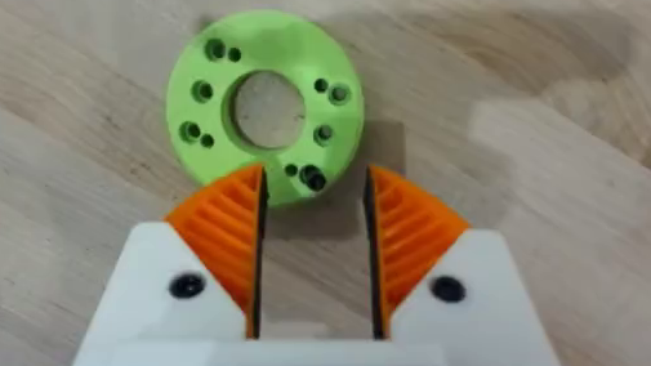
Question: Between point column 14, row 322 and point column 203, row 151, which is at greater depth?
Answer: point column 14, row 322

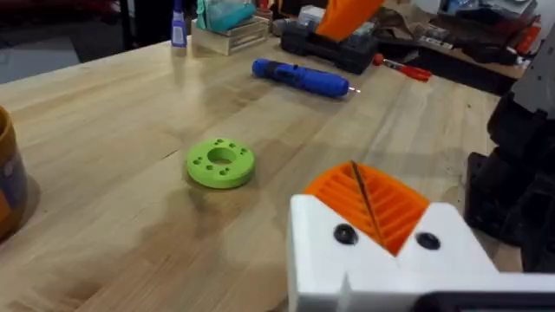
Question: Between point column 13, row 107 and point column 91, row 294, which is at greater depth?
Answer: point column 13, row 107

